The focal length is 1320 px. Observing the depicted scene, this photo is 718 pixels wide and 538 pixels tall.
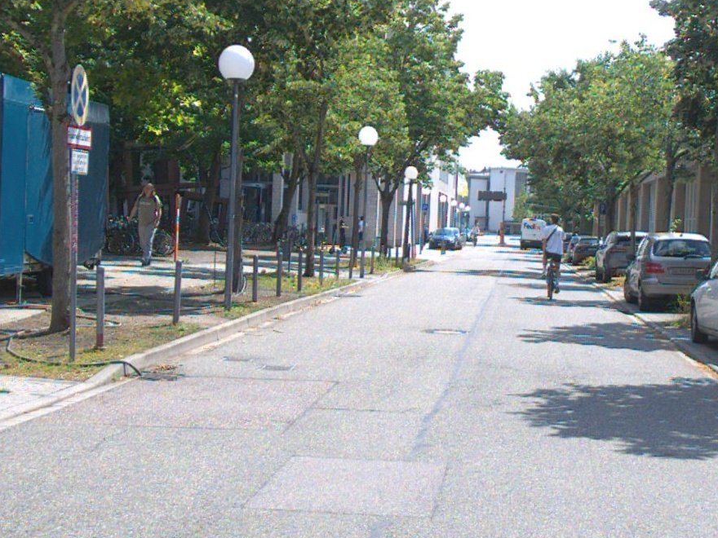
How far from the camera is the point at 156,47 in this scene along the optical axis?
71.2ft

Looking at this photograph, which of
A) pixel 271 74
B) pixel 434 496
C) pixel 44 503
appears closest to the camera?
pixel 44 503

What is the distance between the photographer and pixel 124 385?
12976mm

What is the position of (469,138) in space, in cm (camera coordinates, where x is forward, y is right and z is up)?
(5323, 448, 503)

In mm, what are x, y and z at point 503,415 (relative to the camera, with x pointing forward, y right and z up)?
(11442, 1261, -1214)

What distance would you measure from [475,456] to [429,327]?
11533 mm

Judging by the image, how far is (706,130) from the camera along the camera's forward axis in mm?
24800

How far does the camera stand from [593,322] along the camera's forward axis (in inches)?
956

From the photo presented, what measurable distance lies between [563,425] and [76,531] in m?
5.15

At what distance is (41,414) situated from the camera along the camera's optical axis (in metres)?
10.9

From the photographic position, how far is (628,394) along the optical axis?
13300 millimetres

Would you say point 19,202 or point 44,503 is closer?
point 44,503

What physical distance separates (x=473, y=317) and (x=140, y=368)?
1094 cm

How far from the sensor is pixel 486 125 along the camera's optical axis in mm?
51669

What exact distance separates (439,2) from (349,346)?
116ft

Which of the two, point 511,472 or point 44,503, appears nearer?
point 44,503

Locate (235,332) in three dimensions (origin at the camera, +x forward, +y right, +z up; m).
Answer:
(18.69, -1.74, -0.86)

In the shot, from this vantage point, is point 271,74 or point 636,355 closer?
point 636,355

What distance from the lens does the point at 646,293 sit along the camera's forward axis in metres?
27.8

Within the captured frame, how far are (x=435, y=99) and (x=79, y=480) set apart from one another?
4115 centimetres

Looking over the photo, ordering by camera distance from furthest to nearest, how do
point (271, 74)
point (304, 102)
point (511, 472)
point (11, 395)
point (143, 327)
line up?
point (304, 102) > point (271, 74) > point (143, 327) > point (11, 395) > point (511, 472)

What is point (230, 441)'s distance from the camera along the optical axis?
974 centimetres

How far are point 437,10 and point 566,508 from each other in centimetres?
4476
